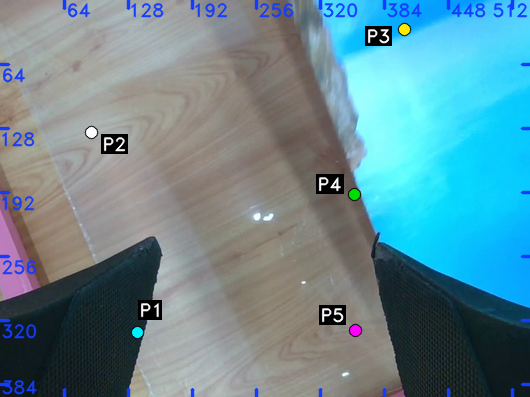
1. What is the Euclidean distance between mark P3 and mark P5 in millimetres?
About 207 millimeters
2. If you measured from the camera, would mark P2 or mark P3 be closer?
Mark P3
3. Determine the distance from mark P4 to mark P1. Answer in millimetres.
About 195 millimeters
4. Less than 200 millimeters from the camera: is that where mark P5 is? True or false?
False
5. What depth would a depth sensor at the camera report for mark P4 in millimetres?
About 274 millimeters
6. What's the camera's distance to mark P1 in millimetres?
About 124 millimeters
